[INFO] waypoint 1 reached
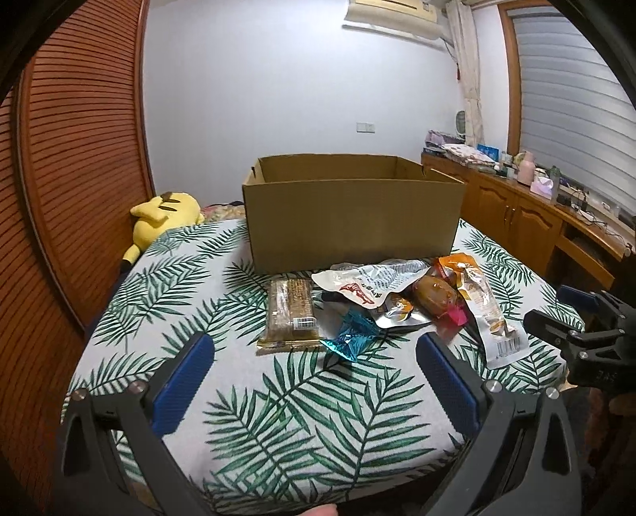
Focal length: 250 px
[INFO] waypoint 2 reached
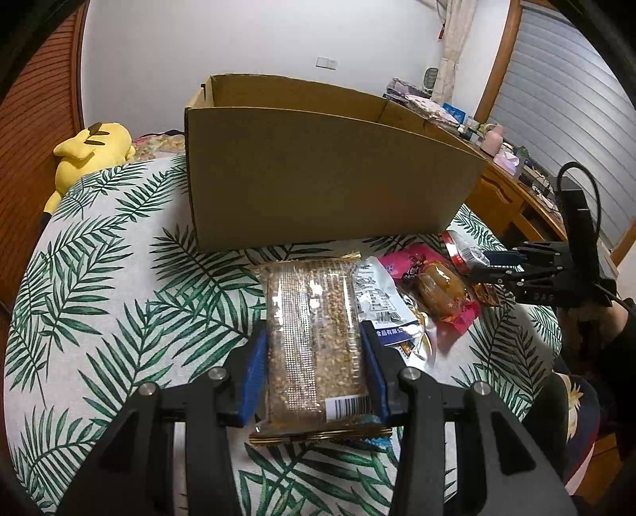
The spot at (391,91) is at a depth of 1710 mm.
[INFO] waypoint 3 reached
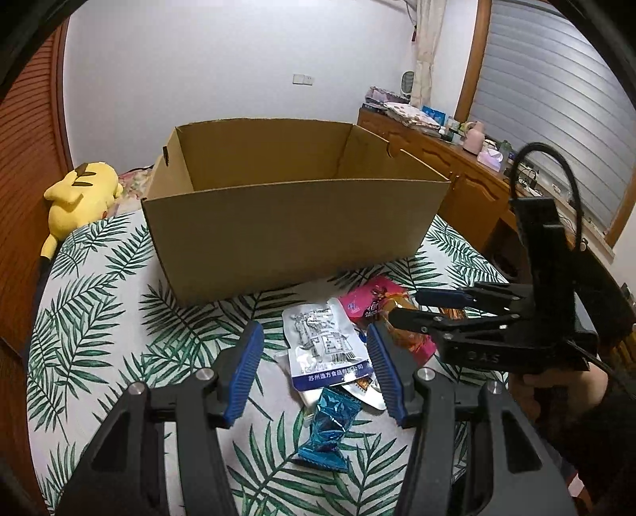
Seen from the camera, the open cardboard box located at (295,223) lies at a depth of 195 mm.
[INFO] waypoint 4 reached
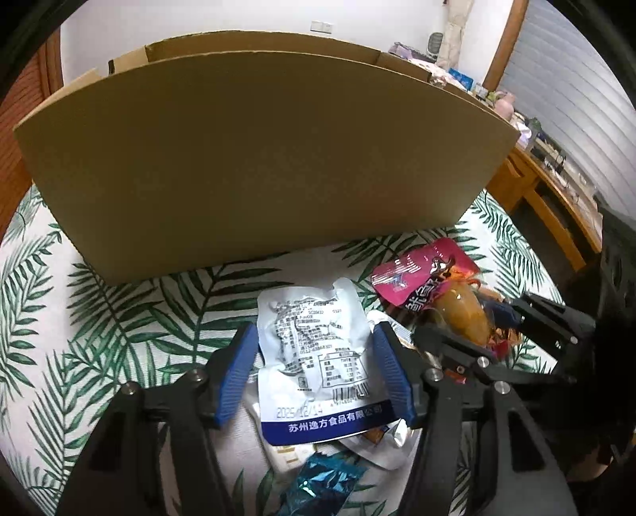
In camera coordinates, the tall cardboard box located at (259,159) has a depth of 91 mm.
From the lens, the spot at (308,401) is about 104 mm away.
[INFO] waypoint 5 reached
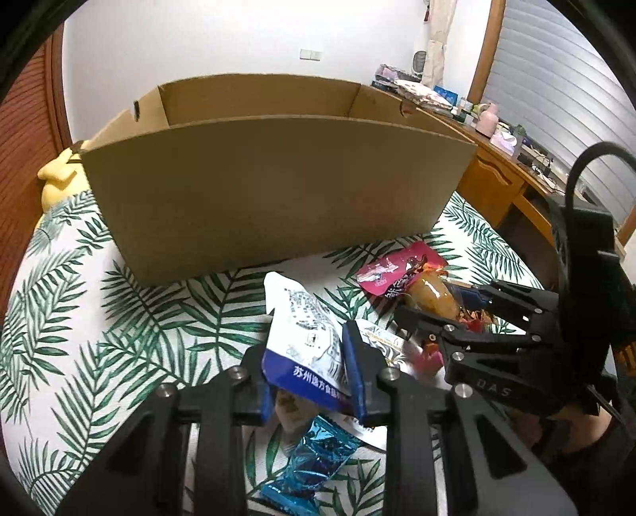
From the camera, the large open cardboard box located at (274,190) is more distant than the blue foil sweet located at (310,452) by 46 mm.
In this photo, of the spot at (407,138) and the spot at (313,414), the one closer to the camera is the spot at (313,414).
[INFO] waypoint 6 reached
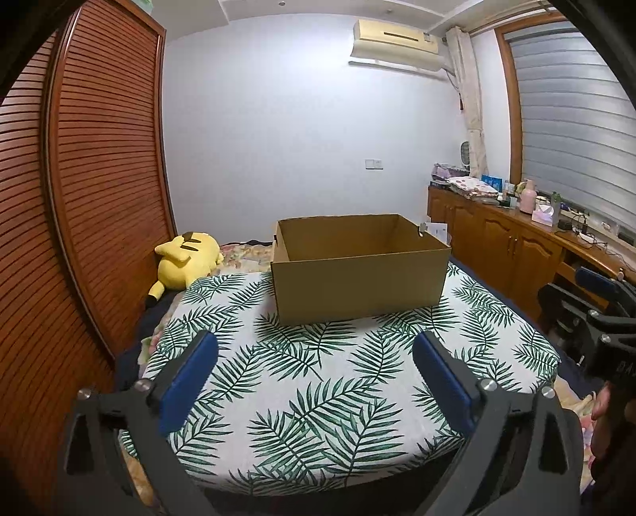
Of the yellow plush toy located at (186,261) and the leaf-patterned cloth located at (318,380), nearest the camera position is the leaf-patterned cloth.
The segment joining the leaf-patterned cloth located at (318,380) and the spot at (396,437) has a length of 130 mm.
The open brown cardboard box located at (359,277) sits 379 mm from the camera.
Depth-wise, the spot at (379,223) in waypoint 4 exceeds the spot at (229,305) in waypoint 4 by 35 mm.
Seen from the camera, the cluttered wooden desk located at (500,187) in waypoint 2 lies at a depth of 1035 mm.
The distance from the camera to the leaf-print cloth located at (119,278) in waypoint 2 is 155 mm.
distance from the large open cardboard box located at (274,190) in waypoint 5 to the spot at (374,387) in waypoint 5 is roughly 122 mm
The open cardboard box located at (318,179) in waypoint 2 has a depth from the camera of 175 mm.
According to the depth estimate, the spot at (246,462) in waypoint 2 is 100 mm from the camera.
